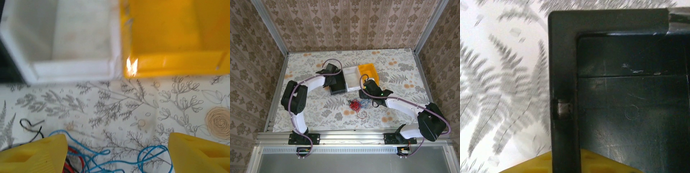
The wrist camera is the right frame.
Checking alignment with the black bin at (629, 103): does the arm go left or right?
Hmm, right.
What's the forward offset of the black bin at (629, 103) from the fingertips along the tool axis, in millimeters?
51 millimeters from the fingertips.
